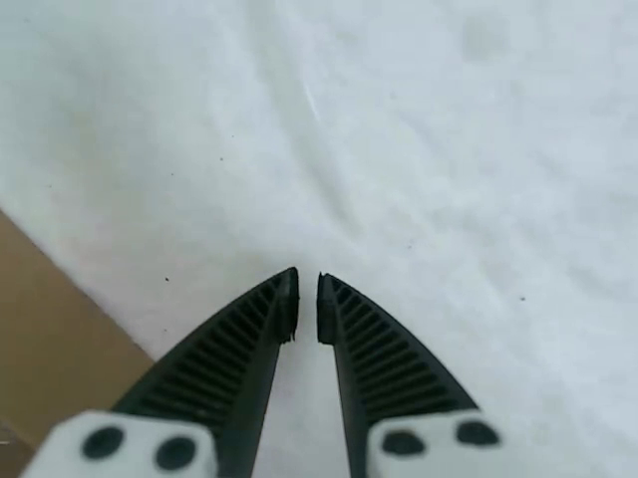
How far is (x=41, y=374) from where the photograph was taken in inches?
4.68

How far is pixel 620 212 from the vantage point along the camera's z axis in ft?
0.407

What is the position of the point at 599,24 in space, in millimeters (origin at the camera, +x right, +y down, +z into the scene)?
(71, -52, 112)

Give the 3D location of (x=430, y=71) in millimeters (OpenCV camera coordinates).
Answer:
(31, -43, 121)

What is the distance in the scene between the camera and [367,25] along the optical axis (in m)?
0.120

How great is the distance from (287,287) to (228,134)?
49 mm

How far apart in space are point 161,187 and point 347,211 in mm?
59

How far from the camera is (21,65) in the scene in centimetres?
13.8

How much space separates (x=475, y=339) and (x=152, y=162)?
0.115 metres

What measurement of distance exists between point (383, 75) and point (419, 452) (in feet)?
0.305

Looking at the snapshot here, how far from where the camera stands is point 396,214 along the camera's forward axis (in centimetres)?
13.5

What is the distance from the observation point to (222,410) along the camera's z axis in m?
0.086

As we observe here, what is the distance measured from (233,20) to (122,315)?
0.104m

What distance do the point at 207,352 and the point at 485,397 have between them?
96 mm

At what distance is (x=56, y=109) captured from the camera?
0.461 ft

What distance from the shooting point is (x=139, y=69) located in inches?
5.24

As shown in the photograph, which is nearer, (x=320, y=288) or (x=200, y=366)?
(x=200, y=366)

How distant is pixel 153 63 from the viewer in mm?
132

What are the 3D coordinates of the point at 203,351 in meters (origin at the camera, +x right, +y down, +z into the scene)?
(-0.024, 0.026, 0.100)

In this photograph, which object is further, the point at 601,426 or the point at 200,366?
the point at 601,426

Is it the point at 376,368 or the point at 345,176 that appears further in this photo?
the point at 345,176
